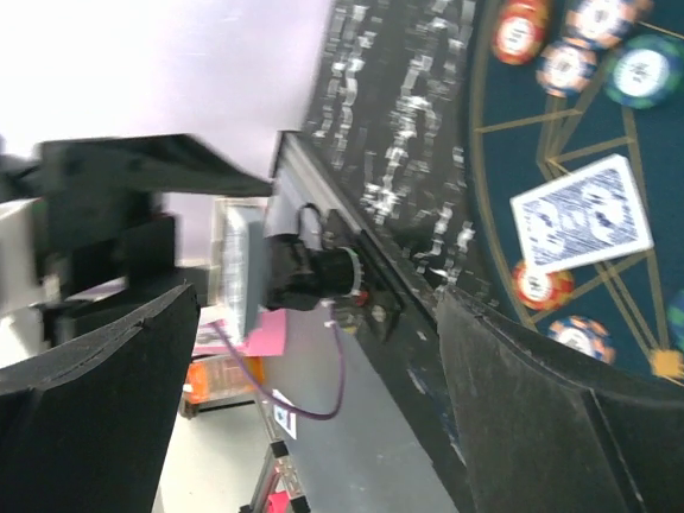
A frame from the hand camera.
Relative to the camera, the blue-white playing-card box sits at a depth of 33 cm.
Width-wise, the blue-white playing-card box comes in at 9 cm.
